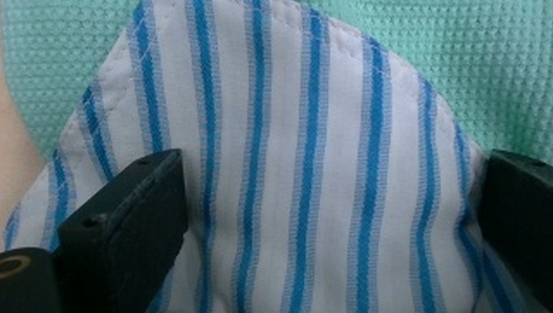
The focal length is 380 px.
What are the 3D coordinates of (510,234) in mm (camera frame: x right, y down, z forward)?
(52, 17, 80)

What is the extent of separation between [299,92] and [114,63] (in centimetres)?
4.5

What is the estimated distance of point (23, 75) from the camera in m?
0.112

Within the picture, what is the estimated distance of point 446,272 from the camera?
0.281ft

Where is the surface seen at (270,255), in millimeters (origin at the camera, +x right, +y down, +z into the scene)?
(-1, 23, 87)

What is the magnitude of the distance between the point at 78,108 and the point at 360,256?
0.248 feet

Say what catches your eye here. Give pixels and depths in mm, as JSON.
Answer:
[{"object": "mint green waffle cloth", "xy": [451, 18], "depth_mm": 90}]

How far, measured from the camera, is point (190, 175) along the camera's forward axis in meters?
0.092

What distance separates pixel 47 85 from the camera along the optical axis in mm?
98

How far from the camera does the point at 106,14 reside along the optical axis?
0.310 feet

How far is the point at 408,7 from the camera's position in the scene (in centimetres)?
9.2

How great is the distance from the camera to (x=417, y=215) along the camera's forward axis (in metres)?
0.087

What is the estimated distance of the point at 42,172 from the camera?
0.320 ft

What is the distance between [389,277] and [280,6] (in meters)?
0.067

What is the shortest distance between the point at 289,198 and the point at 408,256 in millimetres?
31
